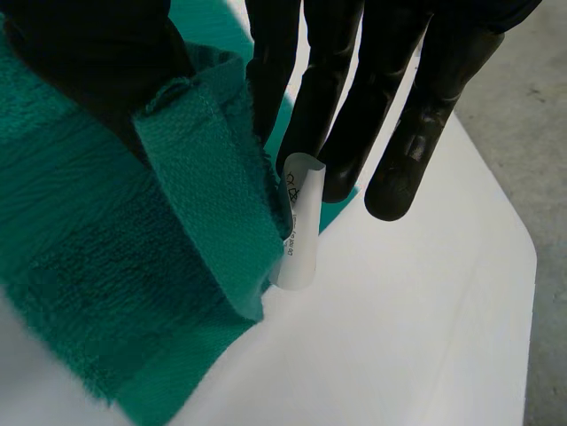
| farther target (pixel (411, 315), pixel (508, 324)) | pixel (508, 324) |
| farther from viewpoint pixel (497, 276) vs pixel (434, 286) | pixel (497, 276) |
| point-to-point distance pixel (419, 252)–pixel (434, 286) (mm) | 33 |
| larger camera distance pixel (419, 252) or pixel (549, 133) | pixel (549, 133) |
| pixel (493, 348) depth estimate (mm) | 356 |
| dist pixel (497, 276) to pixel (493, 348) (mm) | 111 |
